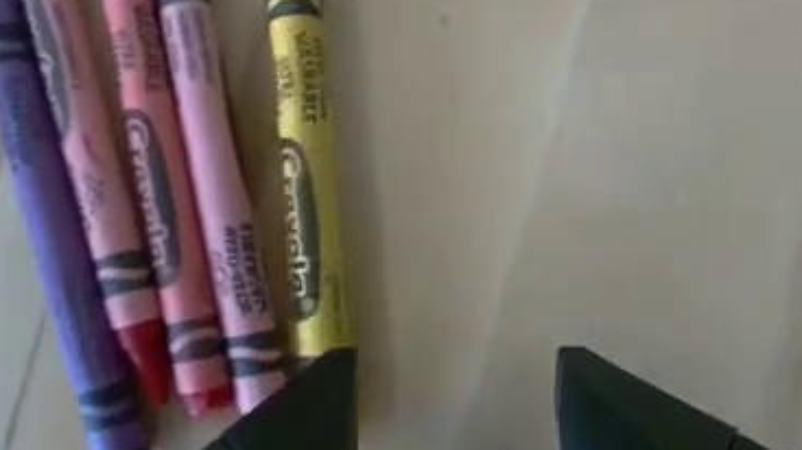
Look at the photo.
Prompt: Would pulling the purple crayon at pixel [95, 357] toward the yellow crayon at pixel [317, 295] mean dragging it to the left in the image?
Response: no

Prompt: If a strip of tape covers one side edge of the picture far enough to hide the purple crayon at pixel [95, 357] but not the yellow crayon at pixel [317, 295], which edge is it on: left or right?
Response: left

